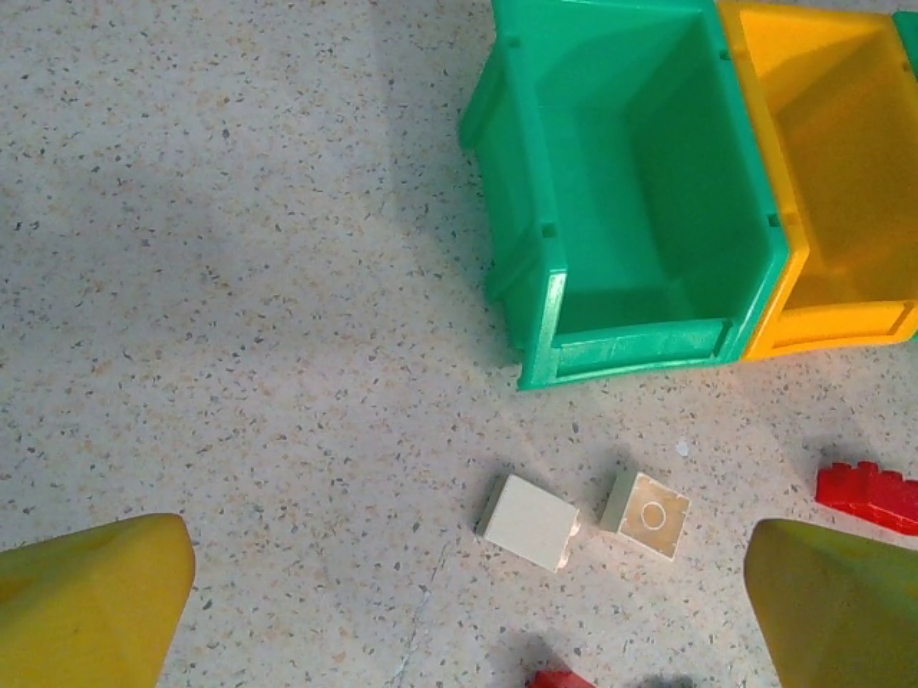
Given the red lego at x=868, y=493 and the one-stud cream lego at x=534, y=523, the object closer to the gripper's fingertips is the one-stud cream lego.
If the robot picked up the green rectangular plastic bin at x=641, y=244, it would carry it to the orange-yellow bin at x=826, y=79 by moving it to the right in the frame.
The way the orange-yellow bin at x=826, y=79 must go, vertically in the frame, to land at the red lego at x=868, y=493 is down.
In image terms, the vertical direction the green rectangular plastic bin at x=641, y=244 must move to reach the one-stud cream lego at x=534, y=523 is down.
